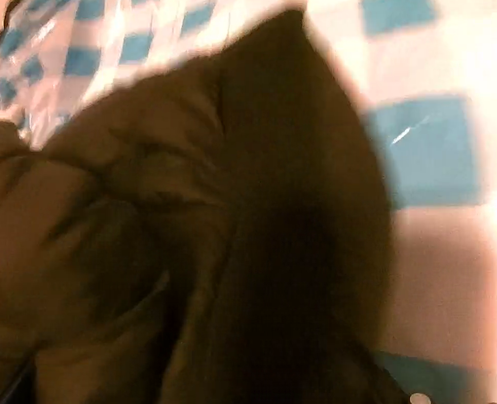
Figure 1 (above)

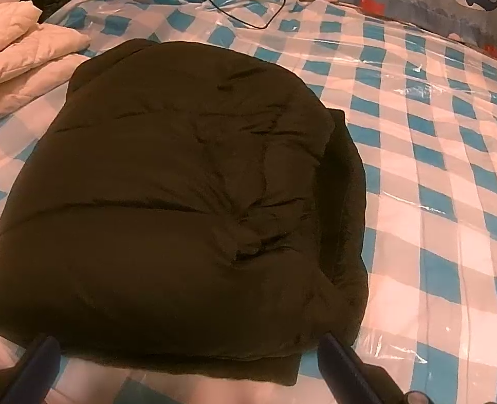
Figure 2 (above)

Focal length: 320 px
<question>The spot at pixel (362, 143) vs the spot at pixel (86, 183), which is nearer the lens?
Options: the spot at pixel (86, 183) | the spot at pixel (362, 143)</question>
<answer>the spot at pixel (86, 183)</answer>
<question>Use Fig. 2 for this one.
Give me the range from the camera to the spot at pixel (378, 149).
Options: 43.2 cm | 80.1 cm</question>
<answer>43.2 cm</answer>
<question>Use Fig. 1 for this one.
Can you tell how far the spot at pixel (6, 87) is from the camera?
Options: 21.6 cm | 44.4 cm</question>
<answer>44.4 cm</answer>
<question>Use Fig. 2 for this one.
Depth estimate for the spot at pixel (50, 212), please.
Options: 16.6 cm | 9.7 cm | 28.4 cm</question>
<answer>16.6 cm</answer>
